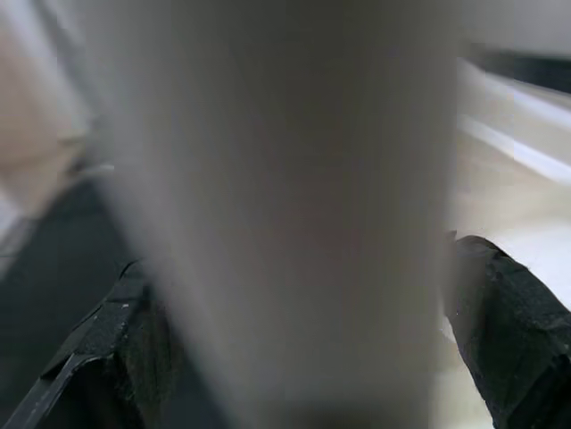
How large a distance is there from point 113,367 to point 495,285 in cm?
7.1

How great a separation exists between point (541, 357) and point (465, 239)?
28 mm

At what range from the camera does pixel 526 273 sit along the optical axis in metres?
0.08

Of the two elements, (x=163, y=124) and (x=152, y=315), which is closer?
(x=163, y=124)

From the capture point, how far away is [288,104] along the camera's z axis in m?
0.04

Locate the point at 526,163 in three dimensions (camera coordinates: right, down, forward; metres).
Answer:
(0.214, -0.044, 0.326)

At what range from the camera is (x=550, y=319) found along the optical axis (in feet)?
0.21

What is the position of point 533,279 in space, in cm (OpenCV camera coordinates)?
(5.2, 1.4, 7.7)

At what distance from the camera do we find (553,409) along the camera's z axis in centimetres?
6.2

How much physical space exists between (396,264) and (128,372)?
0.162 feet

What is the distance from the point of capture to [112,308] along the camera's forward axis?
0.07 meters

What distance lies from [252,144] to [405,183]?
2.1cm

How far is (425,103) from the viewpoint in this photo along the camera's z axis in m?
0.05

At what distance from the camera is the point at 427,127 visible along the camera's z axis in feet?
0.16

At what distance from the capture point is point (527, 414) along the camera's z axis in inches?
2.57

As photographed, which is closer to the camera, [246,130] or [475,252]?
[246,130]

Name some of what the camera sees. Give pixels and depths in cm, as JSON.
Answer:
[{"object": "leg", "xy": [285, 205], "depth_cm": 5.1}]

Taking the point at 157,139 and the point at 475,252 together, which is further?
the point at 475,252
